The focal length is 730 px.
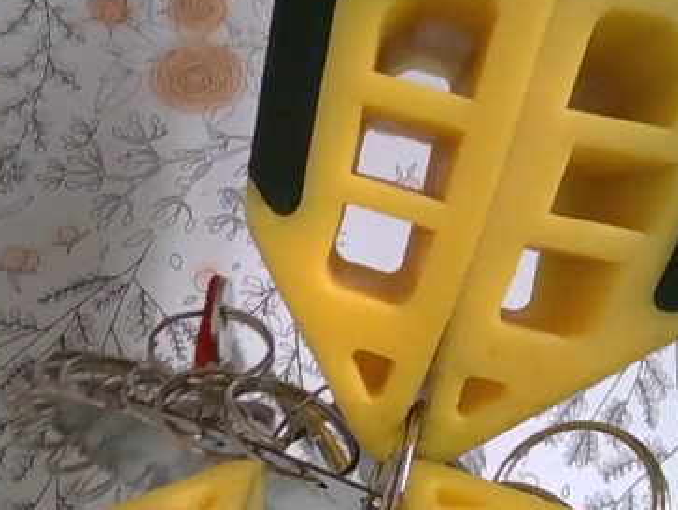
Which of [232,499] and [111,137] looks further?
[111,137]

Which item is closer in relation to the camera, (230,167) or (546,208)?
(546,208)

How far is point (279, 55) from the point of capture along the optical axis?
0.234 ft

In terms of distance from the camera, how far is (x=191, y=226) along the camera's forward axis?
272 millimetres

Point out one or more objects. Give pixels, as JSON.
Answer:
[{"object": "keyring", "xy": [396, 495]}]

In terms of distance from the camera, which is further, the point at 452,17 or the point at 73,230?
the point at 73,230

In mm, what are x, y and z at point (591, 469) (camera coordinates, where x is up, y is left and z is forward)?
(-71, -84, 247)

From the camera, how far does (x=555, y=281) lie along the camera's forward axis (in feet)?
0.29

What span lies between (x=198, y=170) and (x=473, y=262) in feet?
0.72

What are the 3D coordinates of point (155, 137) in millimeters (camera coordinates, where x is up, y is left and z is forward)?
(48, 74, 289)

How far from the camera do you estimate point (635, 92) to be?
7.7 cm

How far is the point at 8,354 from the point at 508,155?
0.705 ft

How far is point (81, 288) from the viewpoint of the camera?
25.5 cm

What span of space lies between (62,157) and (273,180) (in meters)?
0.23

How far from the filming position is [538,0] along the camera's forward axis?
0.07m

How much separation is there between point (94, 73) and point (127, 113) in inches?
1.02

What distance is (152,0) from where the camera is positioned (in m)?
0.33

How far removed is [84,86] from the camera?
0.30 m
